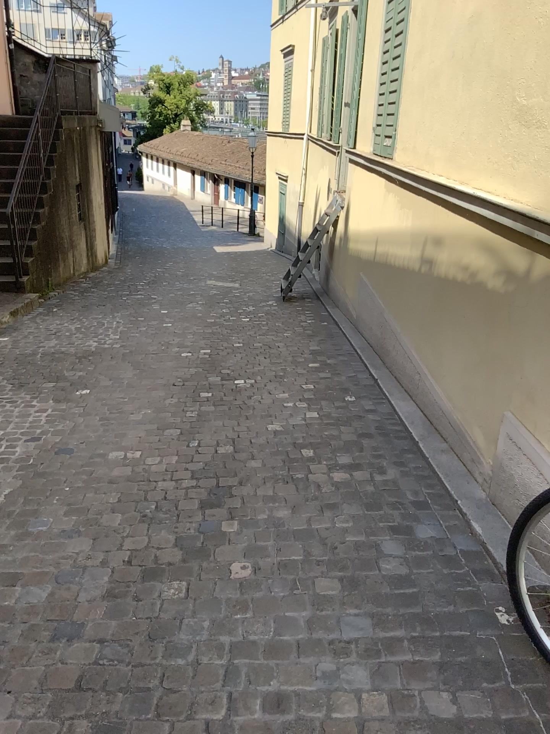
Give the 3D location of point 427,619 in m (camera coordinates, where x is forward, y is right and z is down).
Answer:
(2.06, 0.51, 0.86)

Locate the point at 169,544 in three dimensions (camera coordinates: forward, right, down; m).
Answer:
(2.51, -0.44, 0.74)

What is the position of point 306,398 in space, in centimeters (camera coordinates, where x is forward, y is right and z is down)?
(432, 21, 24)

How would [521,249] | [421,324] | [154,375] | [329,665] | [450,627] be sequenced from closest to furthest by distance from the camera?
[329,665] < [450,627] < [521,249] < [421,324] < [154,375]

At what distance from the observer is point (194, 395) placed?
4.38 metres

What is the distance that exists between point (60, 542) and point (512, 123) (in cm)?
263

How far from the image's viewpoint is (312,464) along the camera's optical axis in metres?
3.27

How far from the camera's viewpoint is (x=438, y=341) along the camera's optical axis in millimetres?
3635

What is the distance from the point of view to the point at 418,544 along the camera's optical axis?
2.49m

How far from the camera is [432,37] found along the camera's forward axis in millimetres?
3684

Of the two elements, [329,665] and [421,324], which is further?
[421,324]

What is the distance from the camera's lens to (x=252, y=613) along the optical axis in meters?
2.10

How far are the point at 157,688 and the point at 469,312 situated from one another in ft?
7.44

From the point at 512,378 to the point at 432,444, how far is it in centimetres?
91

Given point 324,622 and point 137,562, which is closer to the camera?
point 324,622

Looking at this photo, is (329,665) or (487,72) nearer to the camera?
(329,665)

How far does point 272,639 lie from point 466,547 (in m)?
0.93

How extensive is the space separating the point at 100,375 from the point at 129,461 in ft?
5.54

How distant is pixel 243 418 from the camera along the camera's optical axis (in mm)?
3936

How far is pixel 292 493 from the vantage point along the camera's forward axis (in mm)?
2947

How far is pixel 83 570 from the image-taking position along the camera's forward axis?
236 cm

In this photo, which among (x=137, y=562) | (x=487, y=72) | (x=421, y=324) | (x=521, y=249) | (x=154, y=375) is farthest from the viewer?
(x=154, y=375)

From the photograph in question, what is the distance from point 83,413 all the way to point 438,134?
2821 millimetres
